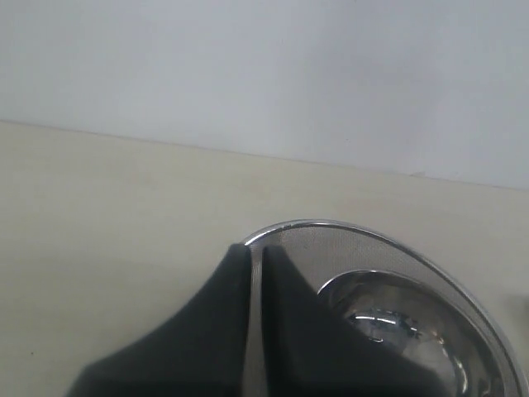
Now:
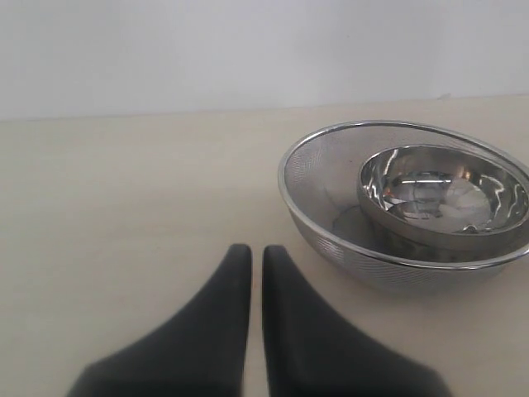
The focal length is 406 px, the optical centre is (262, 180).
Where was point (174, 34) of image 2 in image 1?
[130, 52]
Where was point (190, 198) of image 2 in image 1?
[104, 272]
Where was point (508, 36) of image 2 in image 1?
[495, 127]
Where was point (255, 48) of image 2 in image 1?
[223, 86]
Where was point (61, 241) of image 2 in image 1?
out of view
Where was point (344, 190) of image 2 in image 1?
hidden
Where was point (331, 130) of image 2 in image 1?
[288, 227]
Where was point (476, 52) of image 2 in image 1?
[459, 137]
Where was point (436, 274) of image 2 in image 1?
out of view
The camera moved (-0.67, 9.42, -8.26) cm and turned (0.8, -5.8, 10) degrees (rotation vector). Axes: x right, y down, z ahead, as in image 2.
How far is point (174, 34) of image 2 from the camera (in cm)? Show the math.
Match in image 1: (130, 52)
Lens distortion: small
With the camera's turn undone = (130, 52) rotated by (-0.8, 5.8, -10) degrees = (156, 82)
Parallax in y = 82 − 34 = 48 px
Pixels from centre = 82 − 180 = -98 px
Depth = (focal length × move down − pixels from centre × move ahead) / parallax = (406 × 9.42 − (-98) × (-8.26)) / 48 = (3824.52 − 809.48) / 48 = 3015.04 / 48 = 62.8 cm
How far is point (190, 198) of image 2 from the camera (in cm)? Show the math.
Match in image 1: (104, 272)
Lens distortion: small
With the camera's turn undone = (104, 272) rotated by (-0.8, 5.8, -10) degrees = (167, 297)
Parallax in y = 297 − 198 = 99 px
Pixels from centre = 297 − 180 = 117 px
Depth = (focal length × move down − pixels from centre × move ahead) / parallax = (406 × 9.42 − 117 × (-8.26)) / 99 = (3824.52 − (-966.42)) / 99 = 4790.94 / 99 = 48.4 cm
